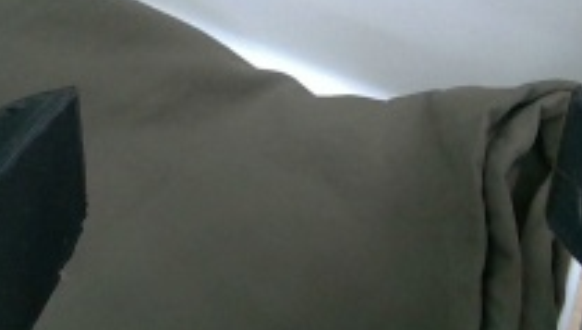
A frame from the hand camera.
**Quick one: depth of the surface at (153, 48)?
A) 354mm
B) 230mm**
B

**How far does the surface at (95, 300) lie from the point of view of this shot?
A) 110mm
B) 179mm**
B

**So how far away from us is the surface at (270, 226) in this picture?
A) 57mm
B) 129mm
C) 195mm
D) 86mm**
C

**Camera-to-surface at (558, 92) range?
A) 164mm
B) 77mm**
A

**The surface at (541, 87): more than 400mm from the lens or not?
A) Yes
B) No**
B

**Now find how far the surface at (153, 48) is from the surface at (95, 300).
A) 303mm
B) 99mm
C) 173mm**
B

